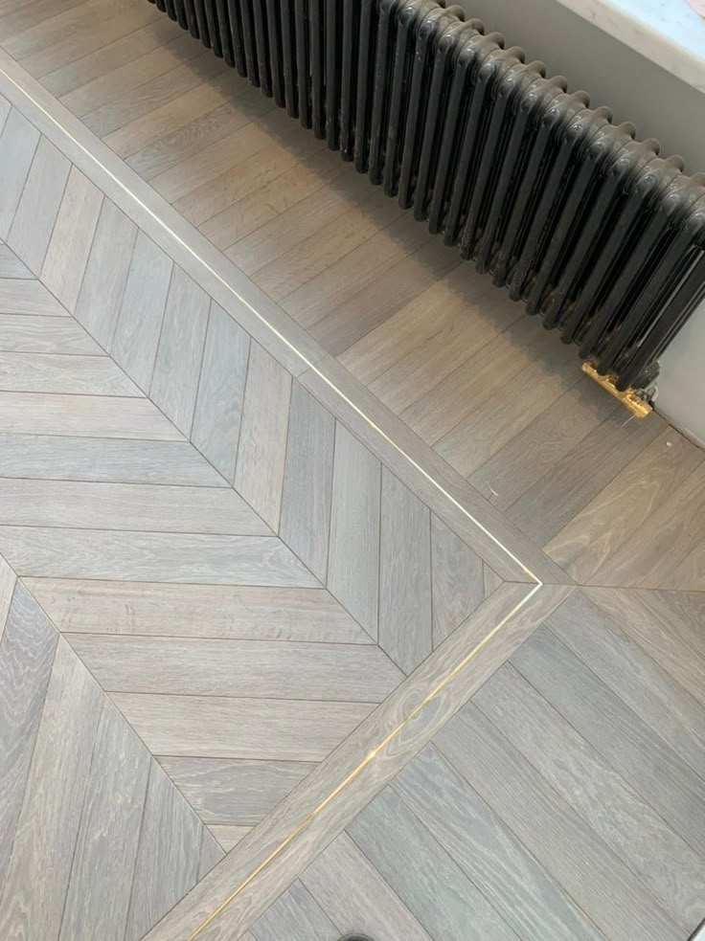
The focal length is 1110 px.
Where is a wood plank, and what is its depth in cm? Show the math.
Position in the image: (197, 610)
Edges: (39, 601), (370, 638)
Apparent span = √((370 - 39)² + (638 - 601)²) = 333 px
Real span ≈ 50.0 cm
Distance = focal length × real span / apparent span = 1110 × 50.0 / 333 = 166.7 cm
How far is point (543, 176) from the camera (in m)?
1.619
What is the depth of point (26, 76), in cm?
218.2
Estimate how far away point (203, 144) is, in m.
2.095
